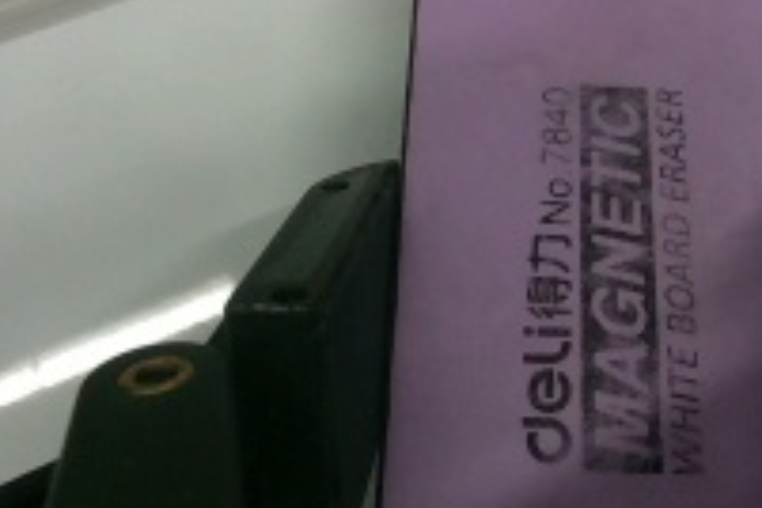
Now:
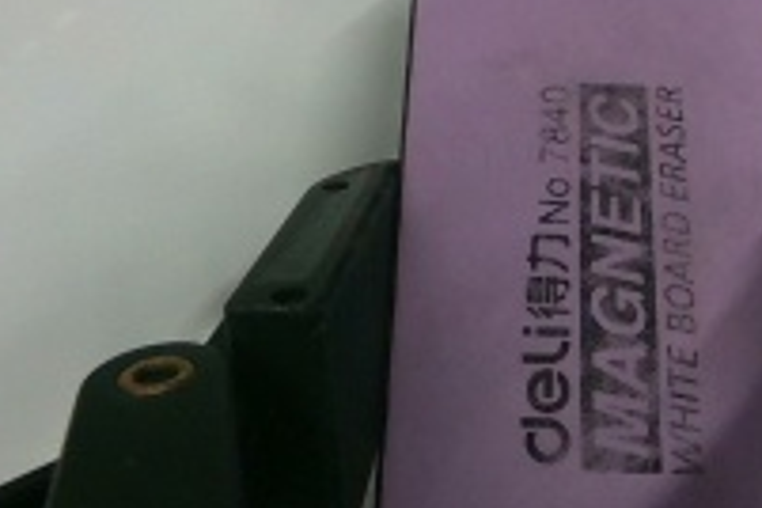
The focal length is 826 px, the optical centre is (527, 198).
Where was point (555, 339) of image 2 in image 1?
moved
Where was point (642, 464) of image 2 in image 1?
moved
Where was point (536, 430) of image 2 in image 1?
moved
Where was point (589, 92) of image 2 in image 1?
moved
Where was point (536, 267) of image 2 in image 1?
moved
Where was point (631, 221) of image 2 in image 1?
moved
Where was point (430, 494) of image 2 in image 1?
moved
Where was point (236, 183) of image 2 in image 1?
out of view
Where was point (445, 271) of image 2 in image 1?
moved
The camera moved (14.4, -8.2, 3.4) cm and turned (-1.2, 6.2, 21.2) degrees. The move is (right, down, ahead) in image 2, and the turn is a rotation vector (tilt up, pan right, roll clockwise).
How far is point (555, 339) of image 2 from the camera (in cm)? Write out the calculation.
Match in image 1: it moved, so can't triangulate
Depth by eye ≈ 8.3 cm
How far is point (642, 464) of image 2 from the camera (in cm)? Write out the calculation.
Match in image 1: it moved, so can't triangulate
Depth by eye ≈ 7.9 cm
